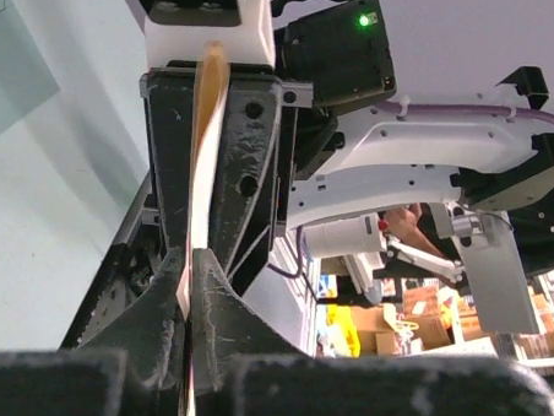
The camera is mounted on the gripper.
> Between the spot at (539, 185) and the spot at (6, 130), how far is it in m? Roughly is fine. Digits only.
0.46
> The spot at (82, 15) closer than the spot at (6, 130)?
no
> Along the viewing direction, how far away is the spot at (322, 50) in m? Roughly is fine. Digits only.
0.30
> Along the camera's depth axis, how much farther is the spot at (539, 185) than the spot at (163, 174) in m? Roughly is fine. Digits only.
0.25
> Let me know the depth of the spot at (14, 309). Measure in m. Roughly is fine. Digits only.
0.41
